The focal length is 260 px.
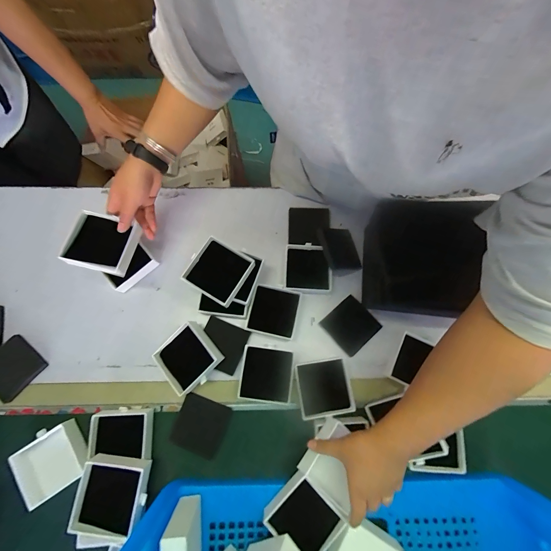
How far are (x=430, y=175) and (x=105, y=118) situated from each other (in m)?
0.732

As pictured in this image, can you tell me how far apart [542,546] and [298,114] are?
652 mm

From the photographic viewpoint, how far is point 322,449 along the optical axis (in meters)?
0.370

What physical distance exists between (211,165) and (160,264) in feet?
2.060

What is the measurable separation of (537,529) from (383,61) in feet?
2.071

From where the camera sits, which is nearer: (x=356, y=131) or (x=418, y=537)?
(x=356, y=131)

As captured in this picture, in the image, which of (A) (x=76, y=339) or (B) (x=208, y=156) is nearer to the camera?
(A) (x=76, y=339)

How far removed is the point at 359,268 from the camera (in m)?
0.532

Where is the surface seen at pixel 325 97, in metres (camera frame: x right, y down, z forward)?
(0.046, -0.167, 0.244)

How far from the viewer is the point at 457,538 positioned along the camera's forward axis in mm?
409

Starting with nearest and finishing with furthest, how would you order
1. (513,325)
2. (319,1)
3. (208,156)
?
(319,1)
(513,325)
(208,156)

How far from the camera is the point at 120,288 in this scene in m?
0.488

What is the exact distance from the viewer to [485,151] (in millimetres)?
180

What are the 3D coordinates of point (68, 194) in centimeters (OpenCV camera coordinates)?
(-46.6, -18.3, 58.6)

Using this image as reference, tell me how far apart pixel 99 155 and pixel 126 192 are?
2.017ft

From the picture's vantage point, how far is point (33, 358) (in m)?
0.470

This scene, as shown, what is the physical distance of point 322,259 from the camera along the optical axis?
0.523 metres

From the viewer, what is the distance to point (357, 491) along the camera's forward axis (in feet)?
1.100

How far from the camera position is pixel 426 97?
0.635ft

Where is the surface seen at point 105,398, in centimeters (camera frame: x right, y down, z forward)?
(-30.2, 21.8, 46.0)

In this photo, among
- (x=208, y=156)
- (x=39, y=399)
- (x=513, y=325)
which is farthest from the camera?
(x=208, y=156)

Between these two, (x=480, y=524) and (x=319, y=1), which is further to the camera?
(x=480, y=524)

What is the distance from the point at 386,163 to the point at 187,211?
1.431 ft
